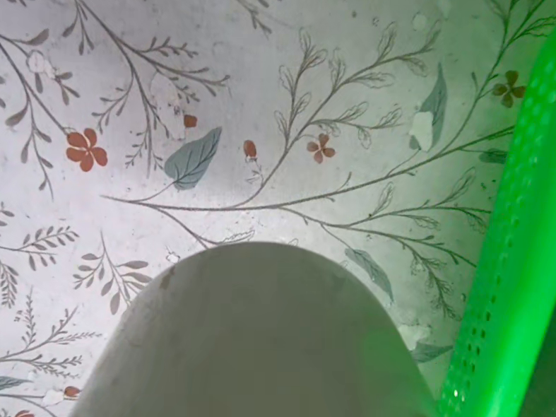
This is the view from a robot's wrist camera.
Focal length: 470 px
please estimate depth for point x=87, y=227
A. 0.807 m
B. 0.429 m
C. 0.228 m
C
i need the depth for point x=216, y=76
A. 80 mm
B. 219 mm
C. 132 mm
B
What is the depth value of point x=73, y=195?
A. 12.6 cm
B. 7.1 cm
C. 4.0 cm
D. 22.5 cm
D
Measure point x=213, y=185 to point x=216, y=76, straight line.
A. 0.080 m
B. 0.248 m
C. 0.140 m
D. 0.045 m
D
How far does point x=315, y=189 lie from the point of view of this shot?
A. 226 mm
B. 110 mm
A
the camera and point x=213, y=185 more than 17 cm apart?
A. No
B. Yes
B
